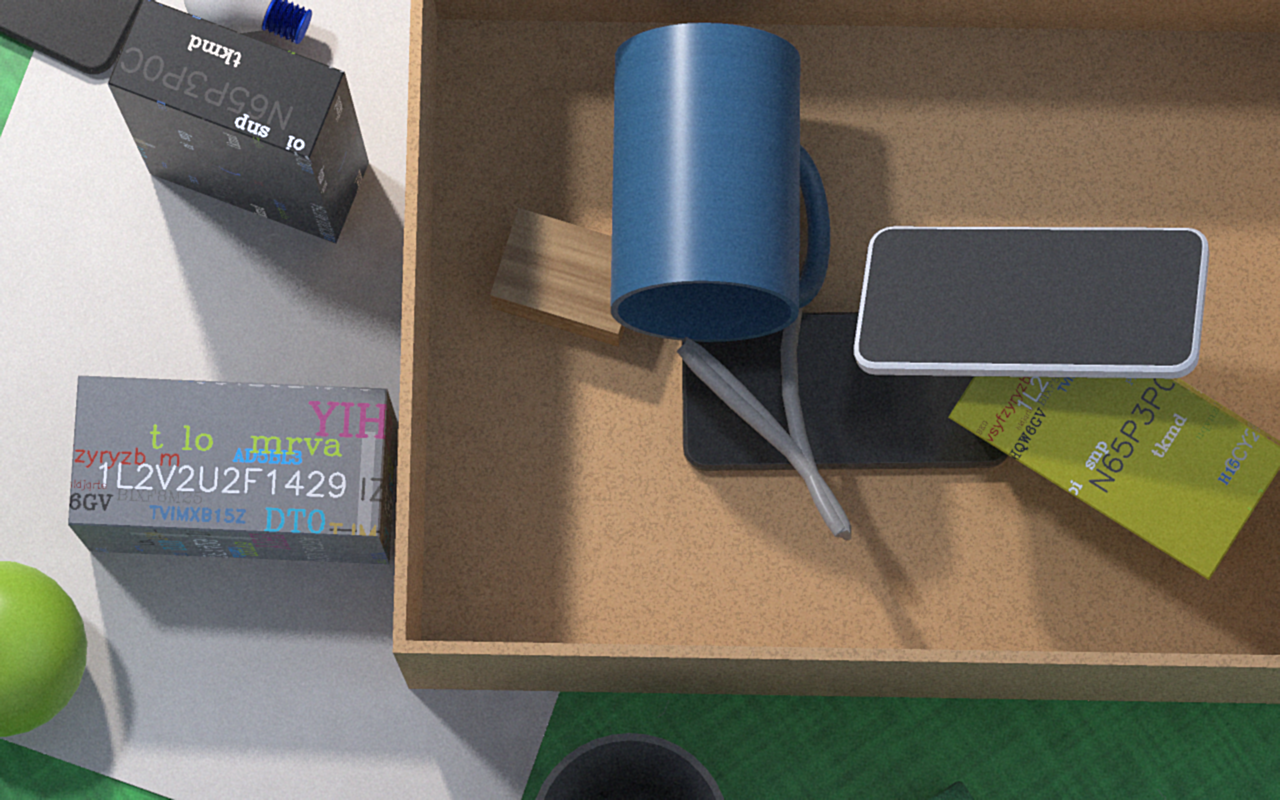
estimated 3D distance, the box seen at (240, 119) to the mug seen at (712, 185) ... 0.20 m
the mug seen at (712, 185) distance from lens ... 1.93 m
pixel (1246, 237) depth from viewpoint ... 2.03 m
